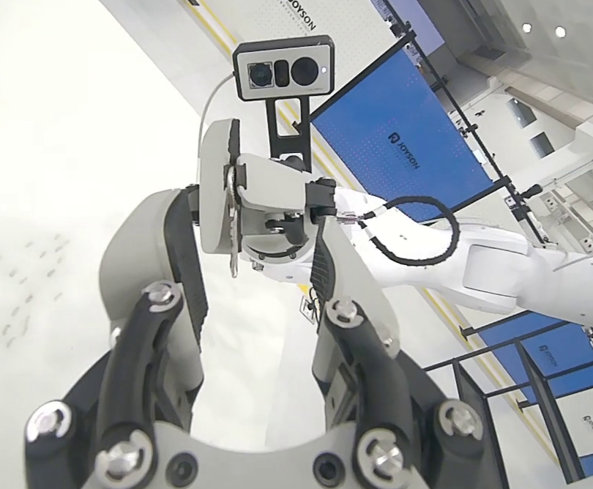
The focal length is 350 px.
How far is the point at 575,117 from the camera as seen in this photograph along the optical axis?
5.22 metres

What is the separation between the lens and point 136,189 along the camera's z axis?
41.2cm

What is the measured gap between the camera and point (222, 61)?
2.58 m

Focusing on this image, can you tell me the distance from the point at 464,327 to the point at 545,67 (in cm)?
482.3

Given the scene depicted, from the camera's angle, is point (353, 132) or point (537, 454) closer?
point (353, 132)

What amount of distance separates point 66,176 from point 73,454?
35.8 cm

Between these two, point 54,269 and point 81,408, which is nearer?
point 81,408

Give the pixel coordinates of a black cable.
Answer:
[455,231]

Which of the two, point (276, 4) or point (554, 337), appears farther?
point (554, 337)

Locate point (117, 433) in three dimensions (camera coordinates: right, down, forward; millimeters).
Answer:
(-32, 34, 60)

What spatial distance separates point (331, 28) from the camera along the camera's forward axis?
2.63 metres

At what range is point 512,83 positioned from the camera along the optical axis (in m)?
5.96

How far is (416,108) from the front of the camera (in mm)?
2755

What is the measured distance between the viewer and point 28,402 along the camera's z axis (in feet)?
0.77

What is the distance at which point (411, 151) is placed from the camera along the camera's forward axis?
294.9 cm

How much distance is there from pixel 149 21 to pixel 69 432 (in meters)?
2.54

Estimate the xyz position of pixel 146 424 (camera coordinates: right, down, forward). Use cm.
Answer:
(-2.8, 3.4, 6.3)

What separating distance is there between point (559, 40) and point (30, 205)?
7.48m
